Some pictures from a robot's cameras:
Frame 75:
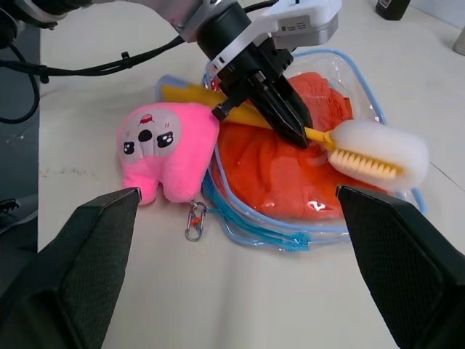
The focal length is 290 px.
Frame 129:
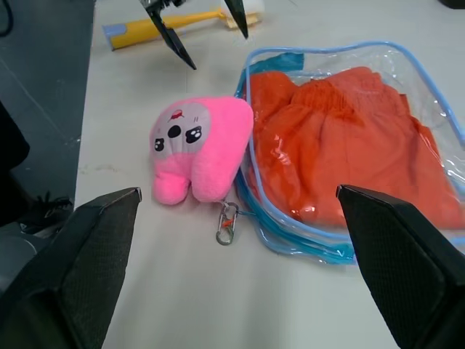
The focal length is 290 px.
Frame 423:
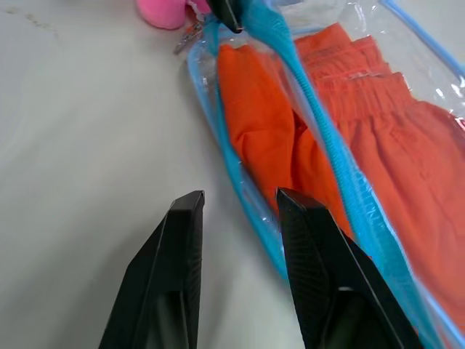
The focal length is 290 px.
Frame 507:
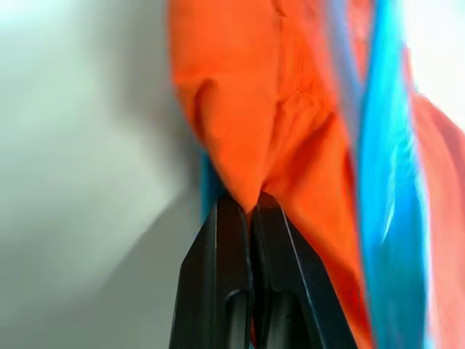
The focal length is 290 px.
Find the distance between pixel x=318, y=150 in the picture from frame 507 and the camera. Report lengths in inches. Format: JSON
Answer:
{"answer_in": 4.5}
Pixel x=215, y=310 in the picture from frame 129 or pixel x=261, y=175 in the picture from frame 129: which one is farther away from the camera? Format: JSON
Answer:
{"answer": "pixel x=261, y=175 in the picture from frame 129"}
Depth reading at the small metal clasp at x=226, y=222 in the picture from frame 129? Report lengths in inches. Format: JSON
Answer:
{"answer_in": 8.9}
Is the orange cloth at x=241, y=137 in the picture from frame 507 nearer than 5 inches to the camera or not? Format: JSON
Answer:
{"answer": true}
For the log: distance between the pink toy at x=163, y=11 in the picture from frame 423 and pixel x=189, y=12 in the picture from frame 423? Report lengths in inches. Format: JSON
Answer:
{"answer_in": 1.1}
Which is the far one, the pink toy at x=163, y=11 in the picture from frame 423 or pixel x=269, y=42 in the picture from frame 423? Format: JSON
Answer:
{"answer": "pink toy at x=163, y=11 in the picture from frame 423"}
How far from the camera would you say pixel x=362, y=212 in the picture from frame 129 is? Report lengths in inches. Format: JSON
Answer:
{"answer_in": 3.4}
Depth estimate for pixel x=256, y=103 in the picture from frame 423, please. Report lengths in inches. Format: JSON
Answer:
{"answer_in": 5.9}
